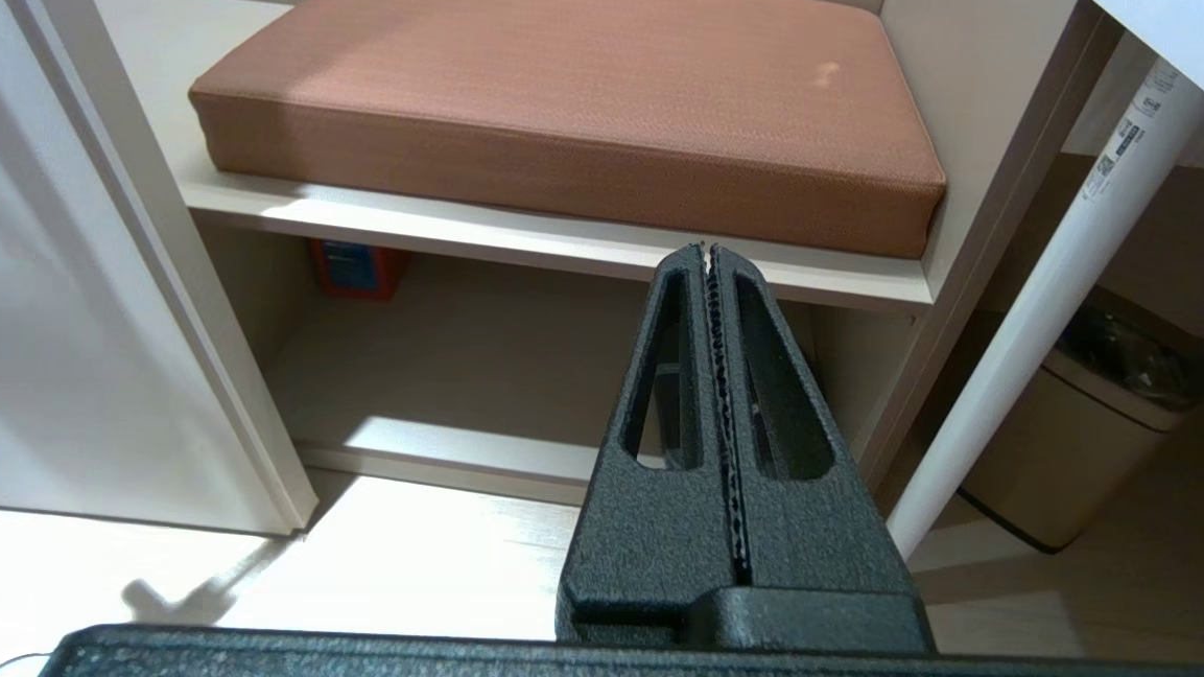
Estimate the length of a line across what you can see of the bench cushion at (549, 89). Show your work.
True size: about 66.6 cm
Edges: (233, 50), (927, 137)
Size in pixels = sqrt((927 - 233)^2 + (137 - 50)^2) = 699 px
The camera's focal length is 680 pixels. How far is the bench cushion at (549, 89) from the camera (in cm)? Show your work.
Depth = focal length * true size / size in pixels = 680 * 66.6 / 699 = 64.8 cm
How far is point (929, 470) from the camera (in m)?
0.639
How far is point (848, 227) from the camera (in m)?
0.615
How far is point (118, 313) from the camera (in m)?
0.581
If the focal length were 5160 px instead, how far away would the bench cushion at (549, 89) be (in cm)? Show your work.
Depth = focal length * true size / size in pixels = 5160 * 66.6 / 699 = 491.6 cm
